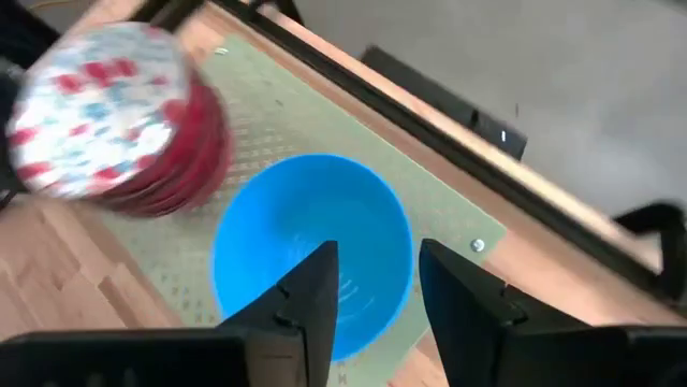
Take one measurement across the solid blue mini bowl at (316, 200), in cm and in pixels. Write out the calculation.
Physical size ~ 12.1 cm
Edges: (225, 214), (409, 285)
Size in pixels = sqrt((409 - 225)**2 + (285 - 214)**2) = 197 px
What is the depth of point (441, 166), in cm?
40.1
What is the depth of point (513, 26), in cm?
131.5
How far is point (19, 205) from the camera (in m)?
0.516
